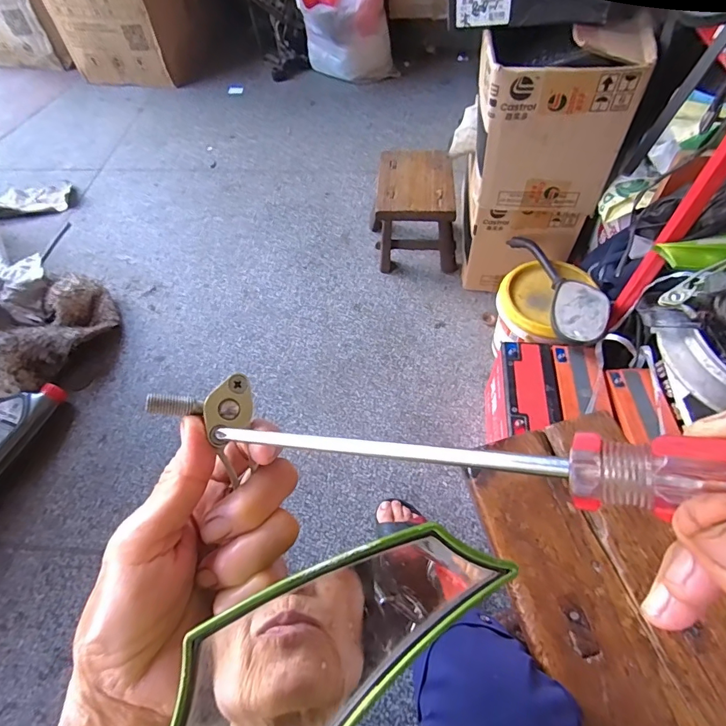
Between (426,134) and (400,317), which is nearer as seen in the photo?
(400,317)

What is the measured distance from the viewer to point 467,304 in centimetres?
98.8

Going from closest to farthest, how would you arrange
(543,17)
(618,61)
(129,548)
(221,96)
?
(129,548) → (618,61) → (543,17) → (221,96)

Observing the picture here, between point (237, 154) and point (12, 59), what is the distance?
3.788ft

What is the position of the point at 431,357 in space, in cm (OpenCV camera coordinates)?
(14.5, -1.2, 91.4)

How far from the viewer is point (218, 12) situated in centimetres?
160.3

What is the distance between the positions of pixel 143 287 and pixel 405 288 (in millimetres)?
643

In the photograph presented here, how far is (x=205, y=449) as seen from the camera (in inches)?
7.51

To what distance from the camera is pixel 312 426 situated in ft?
2.740

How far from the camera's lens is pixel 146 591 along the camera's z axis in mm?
168

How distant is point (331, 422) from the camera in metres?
0.838

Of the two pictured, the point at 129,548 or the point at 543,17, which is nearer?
the point at 129,548

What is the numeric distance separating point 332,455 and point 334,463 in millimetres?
17

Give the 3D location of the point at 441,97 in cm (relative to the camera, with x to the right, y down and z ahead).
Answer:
(26.1, -88.5, 145.1)

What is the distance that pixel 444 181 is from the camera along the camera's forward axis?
36.86 inches

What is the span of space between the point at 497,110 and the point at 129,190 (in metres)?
1.104

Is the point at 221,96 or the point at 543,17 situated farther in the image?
the point at 221,96

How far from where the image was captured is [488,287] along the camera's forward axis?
38.73 inches

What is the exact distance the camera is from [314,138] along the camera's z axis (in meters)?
1.377

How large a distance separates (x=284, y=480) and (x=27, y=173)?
5.429ft

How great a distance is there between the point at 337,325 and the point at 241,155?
2.452ft

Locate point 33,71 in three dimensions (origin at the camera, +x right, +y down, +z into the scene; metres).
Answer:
(-1.311, -1.156, 1.717)

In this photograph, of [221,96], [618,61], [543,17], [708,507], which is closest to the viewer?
[708,507]
